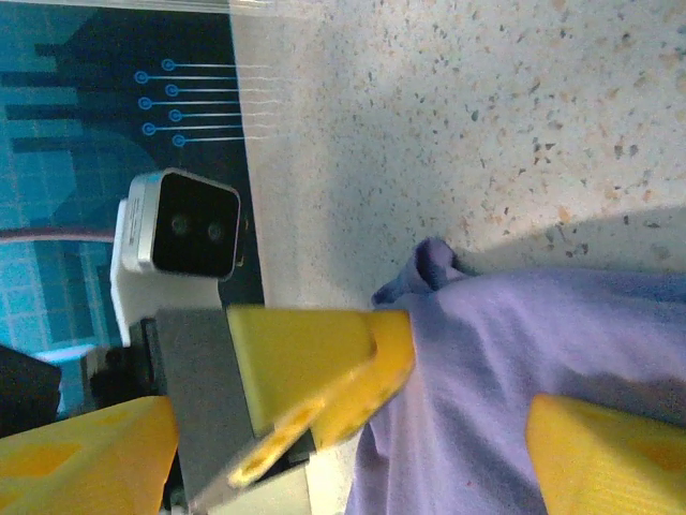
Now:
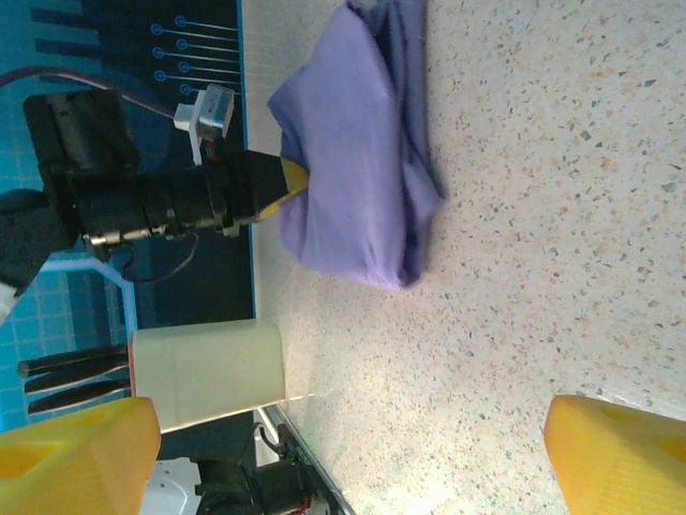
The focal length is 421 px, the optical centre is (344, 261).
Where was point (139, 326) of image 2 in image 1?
hidden
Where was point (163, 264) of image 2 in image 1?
hidden
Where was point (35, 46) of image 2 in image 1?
[8, 114]
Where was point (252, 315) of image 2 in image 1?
hidden
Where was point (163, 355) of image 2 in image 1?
hidden
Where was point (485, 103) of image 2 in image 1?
[641, 205]
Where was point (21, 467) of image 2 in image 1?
on the gripper
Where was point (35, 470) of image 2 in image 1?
on the gripper
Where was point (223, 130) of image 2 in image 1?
hidden
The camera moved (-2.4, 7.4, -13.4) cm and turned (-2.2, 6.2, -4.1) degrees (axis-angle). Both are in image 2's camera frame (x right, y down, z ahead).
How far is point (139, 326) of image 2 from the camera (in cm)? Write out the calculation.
Match in image 1: hidden, so can't triangulate
Depth by eye ~ 74.1 cm
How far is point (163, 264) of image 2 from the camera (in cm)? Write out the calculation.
Match in image 1: hidden, so can't triangulate
Depth by eye ~ 74.5 cm
